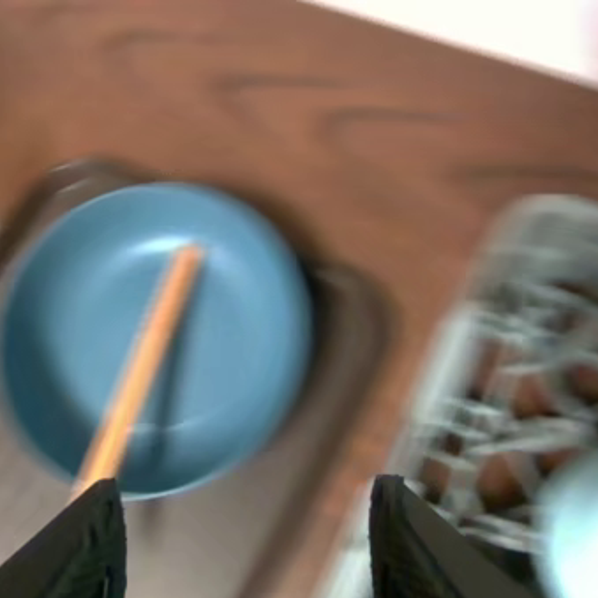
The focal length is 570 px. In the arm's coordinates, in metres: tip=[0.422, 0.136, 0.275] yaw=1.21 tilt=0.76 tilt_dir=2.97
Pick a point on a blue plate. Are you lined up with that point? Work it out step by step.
Blue plate: at (230, 378)
Where the gripper would land if lowered straight down: (313, 507)
Offset right in the picture ≈ -0.052 m
Offset up in the picture ≈ 0.082 m
Picture right, in the arm's axes = (cos(yaw), sin(yaw)) = (cos(1.21), sin(1.21)) = (0.353, 0.936)
Picture up, in the arm's axes = (-sin(yaw), cos(yaw)) = (-0.936, 0.353)
Move = offset right · picture right + offset up · picture up = -0.052 · (0.353, 0.936) + 0.082 · (-0.936, 0.353) = (-0.095, -0.020) m
Target = tip + move = (0.422, 0.136) + (-0.095, -0.020) = (0.327, 0.116) m
Distance to move = √((-0.095)² + (-0.020)²) = 0.097 m
Lined up (within 0.02 m)? 0.097 ≥ 0.02, so no
